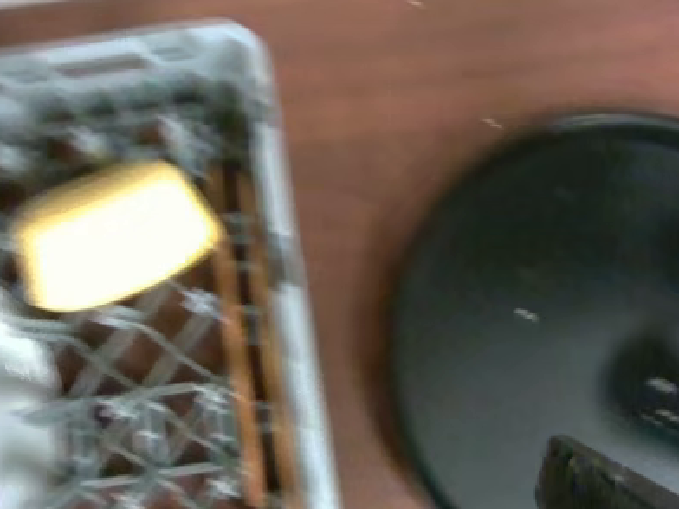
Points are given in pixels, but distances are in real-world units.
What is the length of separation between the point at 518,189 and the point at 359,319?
0.159 meters

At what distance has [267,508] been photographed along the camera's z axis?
0.379 meters

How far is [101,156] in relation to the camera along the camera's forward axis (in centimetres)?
40.0

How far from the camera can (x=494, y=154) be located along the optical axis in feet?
1.474

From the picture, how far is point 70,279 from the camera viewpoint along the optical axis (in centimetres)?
28.6

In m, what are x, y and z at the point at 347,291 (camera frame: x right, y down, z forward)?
(0.005, 0.028, 0.425)

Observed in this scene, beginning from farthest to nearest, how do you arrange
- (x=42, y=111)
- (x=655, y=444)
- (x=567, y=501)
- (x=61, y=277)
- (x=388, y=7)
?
(x=388, y=7) > (x=655, y=444) > (x=42, y=111) > (x=61, y=277) > (x=567, y=501)

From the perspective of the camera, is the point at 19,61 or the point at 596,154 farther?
the point at 596,154

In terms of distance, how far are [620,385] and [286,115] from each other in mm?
321

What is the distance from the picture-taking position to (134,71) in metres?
0.354

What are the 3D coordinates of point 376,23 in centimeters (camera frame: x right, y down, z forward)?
(2.8, -18.6, 46.5)

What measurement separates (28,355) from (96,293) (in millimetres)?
113

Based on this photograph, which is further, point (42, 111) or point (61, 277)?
point (42, 111)

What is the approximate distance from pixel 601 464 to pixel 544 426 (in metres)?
0.370

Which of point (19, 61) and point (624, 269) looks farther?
point (624, 269)

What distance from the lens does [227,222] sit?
40.7 centimetres

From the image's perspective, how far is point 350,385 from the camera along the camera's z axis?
0.413 m

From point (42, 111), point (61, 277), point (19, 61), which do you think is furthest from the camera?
point (42, 111)

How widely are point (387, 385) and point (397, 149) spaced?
180 millimetres

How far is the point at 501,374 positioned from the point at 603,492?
14.09 inches

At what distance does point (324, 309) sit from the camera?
420 millimetres

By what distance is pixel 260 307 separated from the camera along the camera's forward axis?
0.399 m

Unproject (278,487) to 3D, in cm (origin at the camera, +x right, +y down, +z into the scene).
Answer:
(-4.4, 16.4, 38.8)
